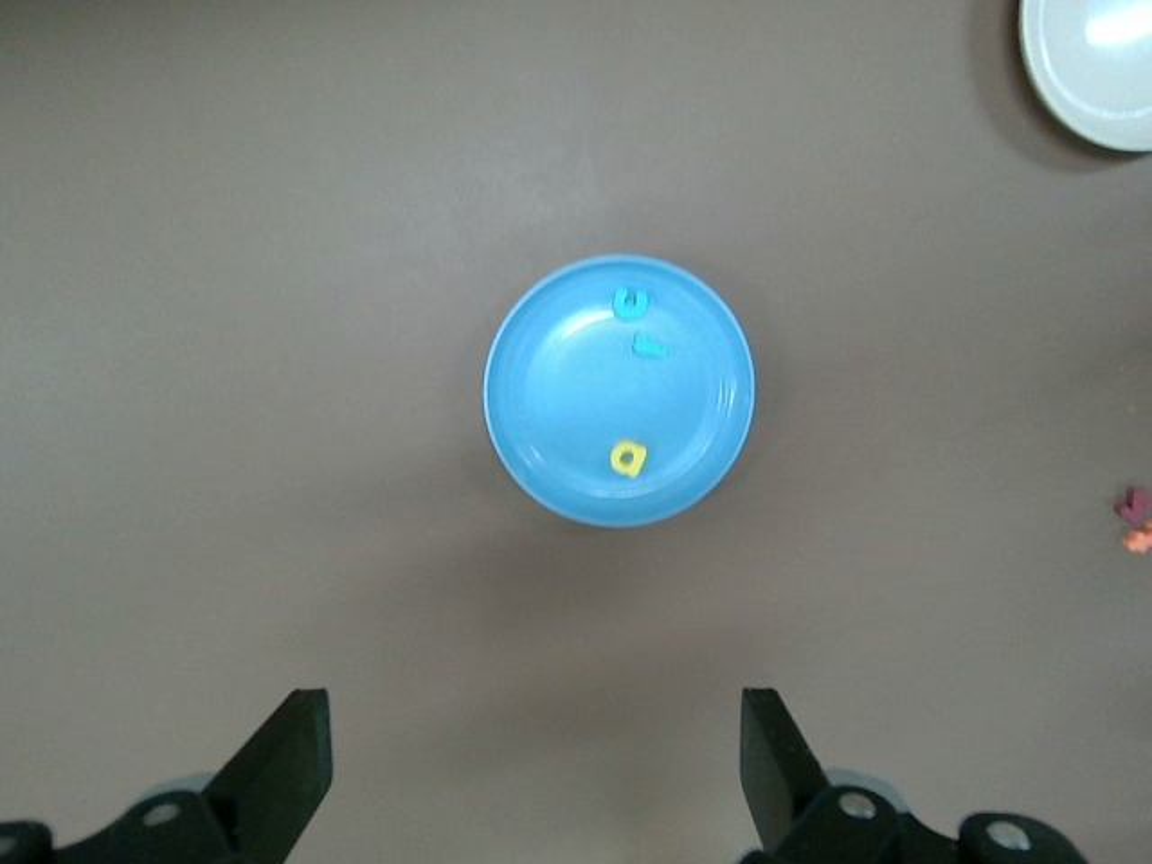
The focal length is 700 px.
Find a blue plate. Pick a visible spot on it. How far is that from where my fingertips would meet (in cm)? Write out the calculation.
Where the fingertips would meet: pixel (537, 703), depth ≈ 16.4 cm
Blue plate: pixel (618, 377), depth ≈ 52.6 cm
Forward = object depth - fingertip depth = 52.6 - 16.4 = 36.2 cm
Right of the fingertips ≈ 3.8 cm
Down from the fingertips ≈ -10.9 cm
Distance = √(forward² + right² + down²) = √(36.2² + 3.8² + (-10.9)²) = 38.0 cm
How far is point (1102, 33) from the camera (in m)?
0.48
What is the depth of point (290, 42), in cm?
47.0
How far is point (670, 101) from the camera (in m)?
0.49
